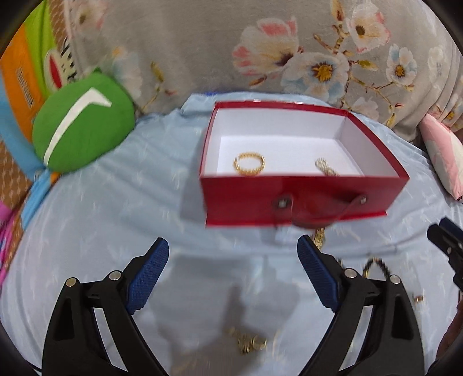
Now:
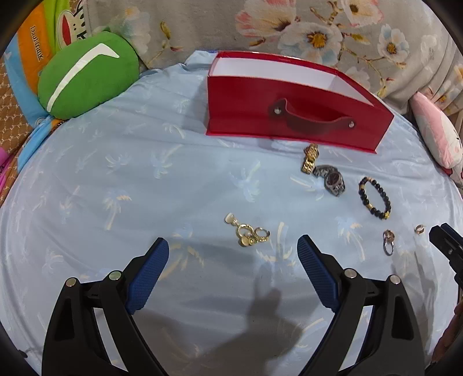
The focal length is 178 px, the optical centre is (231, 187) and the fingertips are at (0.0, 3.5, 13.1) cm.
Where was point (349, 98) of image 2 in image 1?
[364, 177]
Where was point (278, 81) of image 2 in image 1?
[283, 177]
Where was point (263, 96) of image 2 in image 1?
[266, 190]
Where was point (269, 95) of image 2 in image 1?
[273, 189]
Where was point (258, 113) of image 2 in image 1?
[261, 204]
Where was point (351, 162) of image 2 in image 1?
[359, 240]
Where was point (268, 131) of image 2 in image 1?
[272, 218]
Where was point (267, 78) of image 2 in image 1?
[271, 176]
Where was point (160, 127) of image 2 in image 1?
[157, 211]
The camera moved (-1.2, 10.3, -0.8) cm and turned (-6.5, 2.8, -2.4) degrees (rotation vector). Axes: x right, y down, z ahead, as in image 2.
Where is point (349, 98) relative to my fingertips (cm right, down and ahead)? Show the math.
Same point in image 1: (364, 177)
Lens distortion: too large to triangulate
Depth by eye: about 19.2 cm
Right of the camera: about 17.1 cm
Down from the camera: about -13.0 cm
From the fingertips = (right, down, depth) - fingertips = (17.1, -13.0, 19.2) - (0.0, 3.5, 13.1) = (17.1, -16.5, 6.1) cm
Between the fingers? no
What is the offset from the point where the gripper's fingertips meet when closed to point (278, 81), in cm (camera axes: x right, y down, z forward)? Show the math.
Same point in image 1: (283, 177)
Lens distortion: too large to triangulate
Depth by eye: about 18.9 cm
Right of the camera: about 5.8 cm
Down from the camera: about -13.3 cm
From the fingertips = (right, down, depth) - fingertips = (5.8, -13.3, 18.9) - (0.0, 3.5, 13.1) = (5.8, -16.8, 5.8) cm
Between the fingers? no
